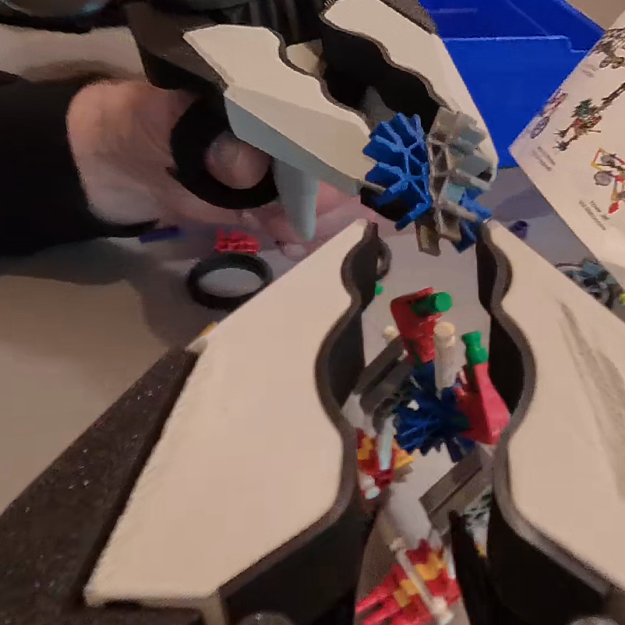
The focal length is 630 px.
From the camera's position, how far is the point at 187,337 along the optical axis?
13.25 inches

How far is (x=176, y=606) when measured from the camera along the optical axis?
0.219 ft

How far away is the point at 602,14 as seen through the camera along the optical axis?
2.384 feet

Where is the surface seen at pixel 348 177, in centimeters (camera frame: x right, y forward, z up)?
(1.1, 16.2, 3.5)

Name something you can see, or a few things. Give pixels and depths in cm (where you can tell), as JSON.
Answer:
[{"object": "black ring", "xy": [227, 280]}, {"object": "blue connector", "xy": [399, 162], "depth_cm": 15.2}, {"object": "grey toothed connector", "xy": [456, 167], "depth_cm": 14.4}]

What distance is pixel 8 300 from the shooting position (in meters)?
0.359

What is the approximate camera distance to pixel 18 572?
0.238 feet

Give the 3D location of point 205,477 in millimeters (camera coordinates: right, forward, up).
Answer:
(-12, 79, -19)

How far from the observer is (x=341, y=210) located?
0.282m

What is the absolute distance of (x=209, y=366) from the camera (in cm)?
9.7

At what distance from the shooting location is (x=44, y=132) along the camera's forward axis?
1.072 ft
